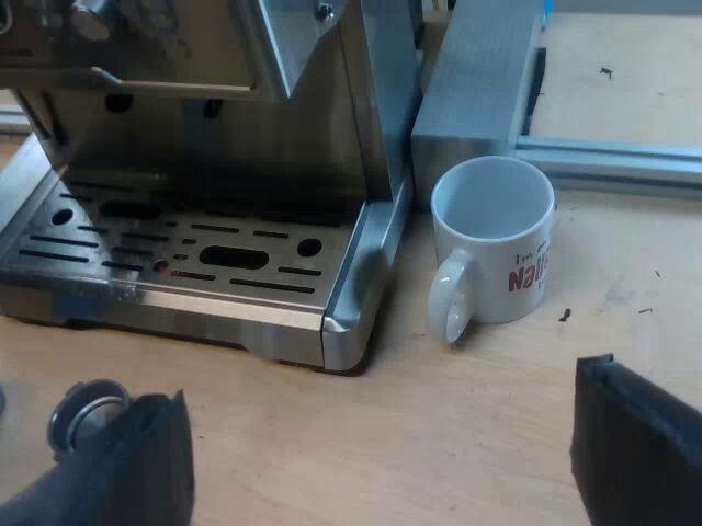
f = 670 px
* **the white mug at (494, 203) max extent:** 0.12 m
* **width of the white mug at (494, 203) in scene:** 0.08 m
